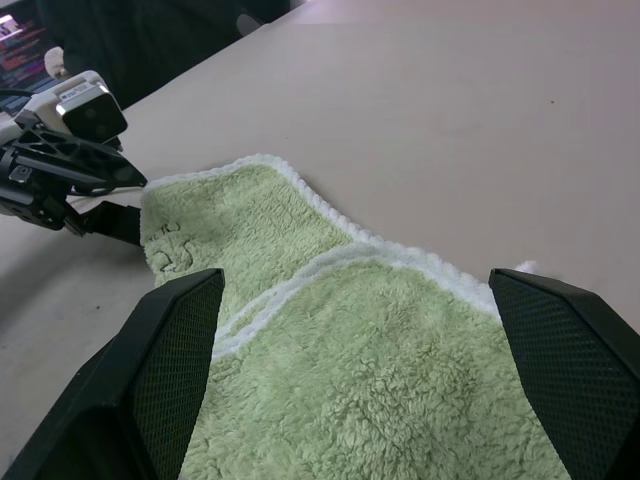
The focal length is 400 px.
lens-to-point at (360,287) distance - 17cm
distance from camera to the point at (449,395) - 13cm
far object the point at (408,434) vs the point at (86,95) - The point at (86,95)
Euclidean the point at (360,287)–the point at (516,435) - 8cm
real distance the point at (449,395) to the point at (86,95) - 30cm
